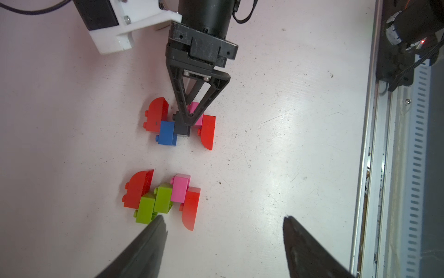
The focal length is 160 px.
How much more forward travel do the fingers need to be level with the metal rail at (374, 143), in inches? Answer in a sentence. In the pointing direction, the distance still to close between the jaws and the metal rail at (374, 143) is 7.5 inches.
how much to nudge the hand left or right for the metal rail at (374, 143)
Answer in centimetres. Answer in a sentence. Laterally, the metal rail at (374, 143) lies away from the gripper tips by 28.6 centimetres right.
